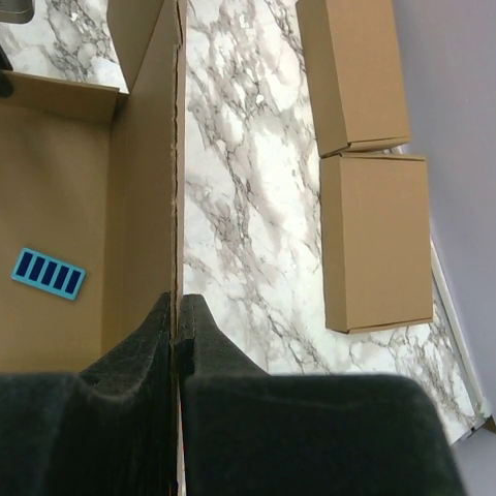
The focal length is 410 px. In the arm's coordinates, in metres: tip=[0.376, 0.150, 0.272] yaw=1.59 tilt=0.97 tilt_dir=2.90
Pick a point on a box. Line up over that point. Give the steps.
Box: at (375, 196)
Going straight down, the gripper lands at: (95, 279)
Offset right in the image ≈ 0.307 m
Offset up in the image ≈ 0.090 m
Image right, in the arm's axes = (cos(yaw), sin(yaw)) = (cos(1.59), sin(1.59)) = (-0.019, 1.000)
Image up, in the arm's axes = (-sin(yaw), cos(yaw)) = (-1.000, -0.019)
Move = offset right × image right + offset up × image up = 0.307 × (-0.019, 1.000) + 0.090 × (-1.000, -0.019) = (-0.096, 0.305) m
Target = tip + move = (0.376, 0.150) + (-0.096, 0.305) = (0.280, 0.455) m
Length of the move = √((-0.096)² + 0.305²) = 0.320 m
Lined up already (within 0.02 m)? 0.320 ≥ 0.02, so no
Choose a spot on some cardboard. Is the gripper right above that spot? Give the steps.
Cardboard: at (60, 169)
Going straight down, the gripper lands at: (95, 279)
Offset right in the image ≈ -0.033 m
Offset up in the image ≈ 0.101 m
Image right, in the arm's axes = (cos(yaw), sin(yaw)) = (cos(1.59), sin(1.59)) = (-0.019, 1.000)
Image up, in the arm's axes = (-sin(yaw), cos(yaw)) = (-1.000, -0.019)
Move = offset right × image right + offset up × image up = -0.033 × (-0.019, 1.000) + 0.101 × (-1.000, -0.019) = (-0.100, -0.035) m
Target = tip + move = (0.376, 0.150) + (-0.100, -0.035) = (0.276, 0.115) m
Length of the move = √((-0.100)² + (-0.035)²) = 0.106 m
Lined up (within 0.02 m)? 0.106 ≥ 0.02, so no
